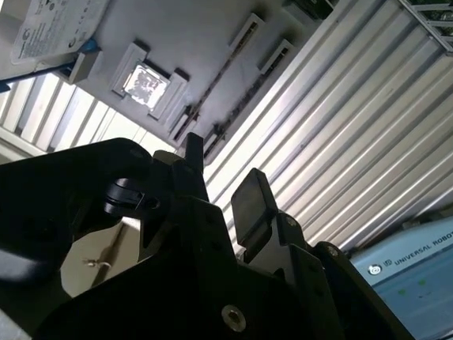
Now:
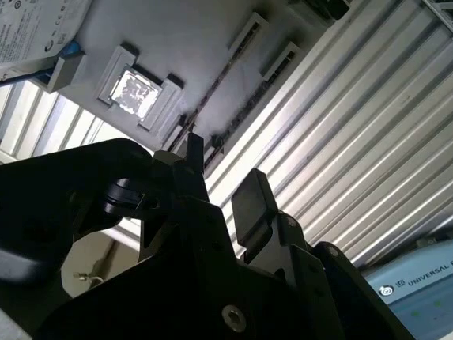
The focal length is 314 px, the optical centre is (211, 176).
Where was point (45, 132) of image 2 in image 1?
[63, 121]
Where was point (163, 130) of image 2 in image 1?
[170, 120]
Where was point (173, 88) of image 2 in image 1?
[180, 80]
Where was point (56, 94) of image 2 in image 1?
[74, 86]
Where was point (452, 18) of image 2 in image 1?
[427, 19]
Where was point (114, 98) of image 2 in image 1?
[126, 90]
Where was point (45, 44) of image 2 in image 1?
[69, 41]
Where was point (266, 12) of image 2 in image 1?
[263, 13]
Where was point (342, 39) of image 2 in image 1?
[331, 37]
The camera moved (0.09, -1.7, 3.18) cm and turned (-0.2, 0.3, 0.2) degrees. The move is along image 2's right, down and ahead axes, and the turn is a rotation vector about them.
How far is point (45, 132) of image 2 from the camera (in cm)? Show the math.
Match in image 1: (63, 121)
Lens distortion: small
With the camera's turn undone = (63, 121) rotated by (0.2, -0.3, -0.2) degrees = (61, 120)
Shift in x = 61 − 45 = 16 px
Pixels from centre = 61 − 211 = -150 px
Depth = (focal length × move right − pixels from centre × move ahead) / shift = (314 × 0.09 − (-150) × 3.18) / 16 = (28.26 − (-477)) / 16 = 505.26 / 16 = 31.6 cm
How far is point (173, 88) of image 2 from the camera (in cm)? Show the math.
Match in image 1: (180, 80)
Lens distortion: small
With the camera's turn undone = (180, 80) rotated by (0.2, -0.3, -0.2) degrees = (178, 79)
Shift in y = 79 − 88 = -9 px, too small to triangulate
Depth by eye ≈ 27.7 cm
